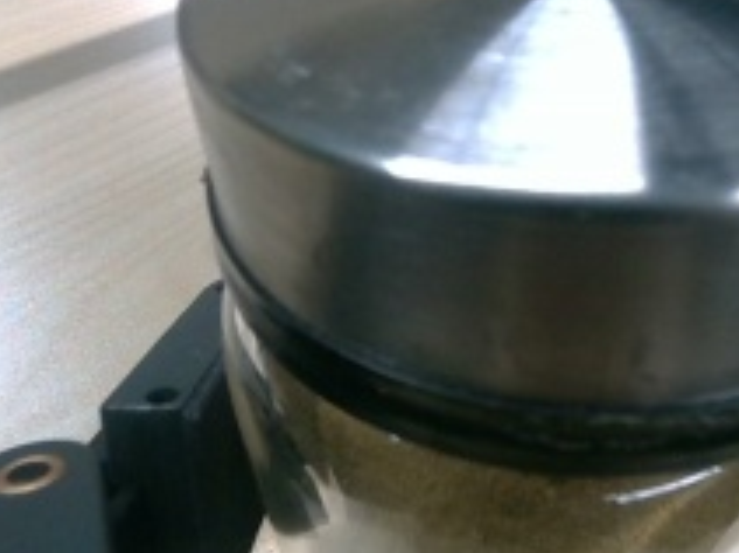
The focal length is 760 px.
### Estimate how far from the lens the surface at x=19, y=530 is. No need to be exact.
66 mm

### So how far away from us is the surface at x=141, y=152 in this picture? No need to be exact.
339 mm

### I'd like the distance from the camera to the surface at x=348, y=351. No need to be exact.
60 mm

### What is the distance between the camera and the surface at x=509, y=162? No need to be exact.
47 mm

